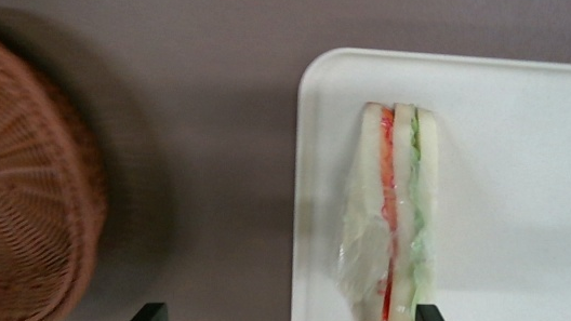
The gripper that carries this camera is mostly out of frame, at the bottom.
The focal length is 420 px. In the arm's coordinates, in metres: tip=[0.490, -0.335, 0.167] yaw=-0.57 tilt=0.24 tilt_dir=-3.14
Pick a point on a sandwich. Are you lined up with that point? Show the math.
Sandwich: at (395, 219)
Spot straight below the gripper: (350, 187)
Offset right in the picture ~ 0.035 m
Offset up in the picture ~ -0.005 m
Picture right, in the arm's axes = (cos(yaw), sin(yaw)) = (cos(-0.57), sin(-0.57)) = (0.842, -0.540)
Picture up, in the arm's axes = (-sin(yaw), cos(yaw)) = (0.540, 0.842)
Move = offset right * picture right + offset up * picture up = 0.035 * (0.842, -0.540) + (-0.005) * (0.540, 0.842) = (0.027, -0.023) m
New position = tip + move = (0.490, -0.335) + (0.027, -0.023) = (0.517, -0.358) m
Distance to move = sqrt(0.027**2 + (-0.023)**2) = 0.035 m
Lined up (within 0.02 m)? 0.035 >= 0.02, so no
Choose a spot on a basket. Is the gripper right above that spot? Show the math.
Basket: at (27, 203)
Spot straight below the gripper: (350, 187)
Offset right in the picture ~ -0.287 m
Offset up in the picture ~ -0.031 m
Picture right, in the arm's axes = (cos(yaw), sin(yaw)) = (cos(-0.57), sin(-0.57)) = (0.842, -0.540)
Picture up, in the arm's axes = (-sin(yaw), cos(yaw)) = (0.540, 0.842)
Move = offset right * picture right + offset up * picture up = -0.287 * (0.842, -0.540) + (-0.031) * (0.540, 0.842) = (-0.258, 0.129) m
New position = tip + move = (0.490, -0.335) + (-0.258, 0.129) = (0.232, -0.206) m
Distance to move = sqrt((-0.258)**2 + 0.129**2) = 0.288 m
Lined up (within 0.02 m)? 0.288 >= 0.02, so no
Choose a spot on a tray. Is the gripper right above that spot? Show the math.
Tray: at (541, 179)
Spot straight below the gripper: (350, 187)
Offset right in the picture ~ 0.133 m
Offset up in the picture ~ 0.007 m
Picture right, in the arm's axes = (cos(yaw), sin(yaw)) = (cos(-0.57), sin(-0.57)) = (0.842, -0.540)
Picture up, in the arm's axes = (-sin(yaw), cos(yaw)) = (0.540, 0.842)
Move = offset right * picture right + offset up * picture up = 0.133 * (0.842, -0.540) + 0.007 * (0.540, 0.842) = (0.116, -0.066) m
New position = tip + move = (0.490, -0.335) + (0.116, -0.066) = (0.606, -0.401) m
Distance to move = sqrt(0.116**2 + (-0.066)**2) = 0.133 m
Lined up (within 0.02 m)? 0.133 >= 0.02, so no
